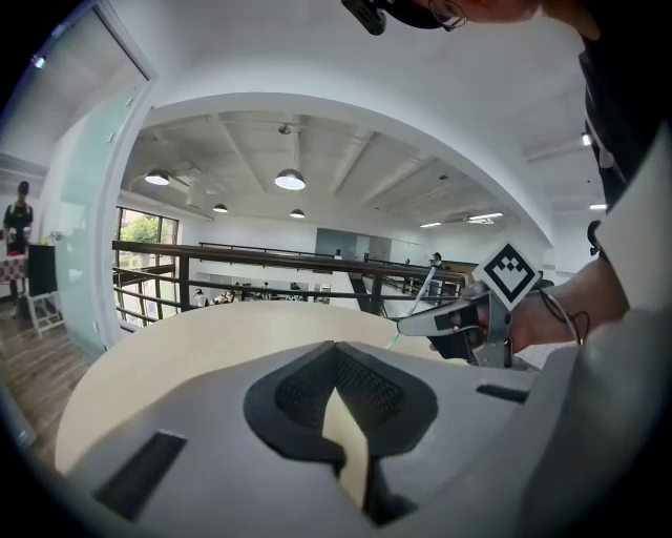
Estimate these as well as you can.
> Which is nearest the camera out of the spot at pixel (429, 236) and the spot at pixel (368, 201)?
The spot at pixel (368, 201)
> What's the distance from my viewpoint to the spot at pixel (356, 162) (metres)? Roughly is fine.
About 4.0 m
> What's the depth to the spot at pixel (249, 160) (metres)? Roughly is fine.
About 3.6 m
> Is it the spot at pixel (278, 211) or the spot at pixel (319, 139) that's farther from the camera?
The spot at pixel (278, 211)
> Can you tell how far the spot at pixel (227, 273) is from the camera (metres)? Roughly is fine.
About 6.2 m
> What distance is there between the spot at pixel (368, 201) and the spot at pixel (356, 162) (metres)? Roughly is fine.
About 2.3 m
